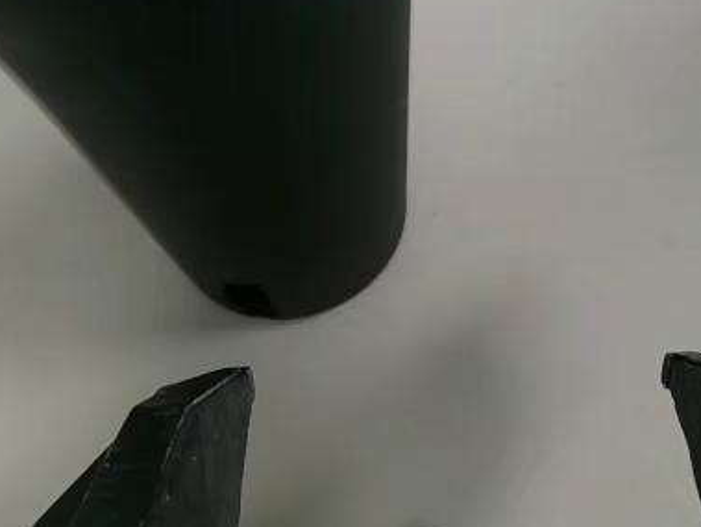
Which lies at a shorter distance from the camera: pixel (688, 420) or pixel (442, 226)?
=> pixel (688, 420)
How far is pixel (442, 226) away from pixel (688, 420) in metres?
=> approximately 0.117 m
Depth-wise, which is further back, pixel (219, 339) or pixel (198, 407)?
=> pixel (219, 339)
